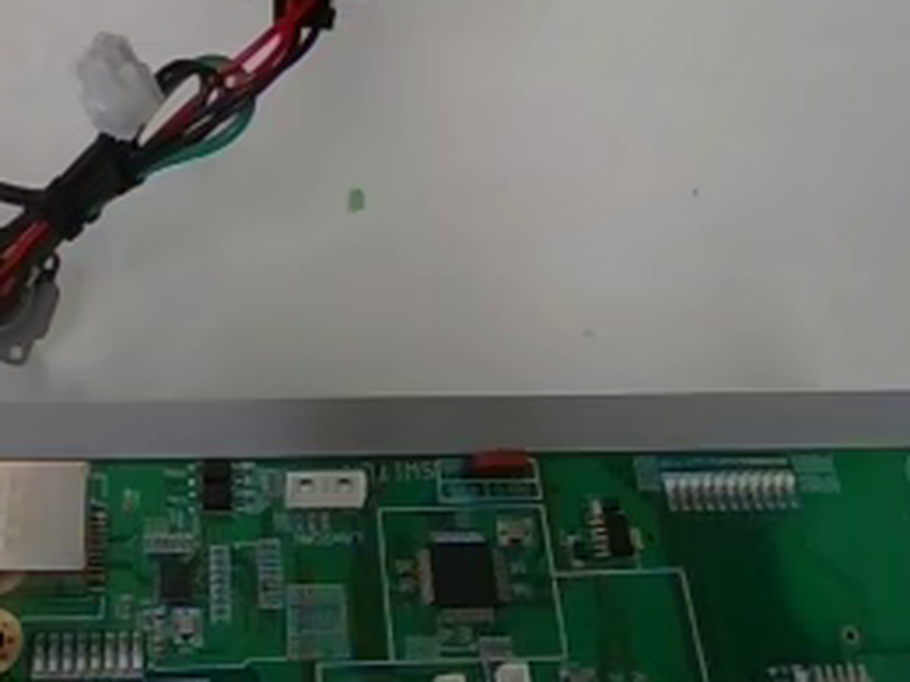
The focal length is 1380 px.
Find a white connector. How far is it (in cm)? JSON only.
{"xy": [117, 92], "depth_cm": 28.9}
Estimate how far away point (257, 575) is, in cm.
20.4
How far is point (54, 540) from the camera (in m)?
0.191
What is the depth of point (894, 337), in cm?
42.2
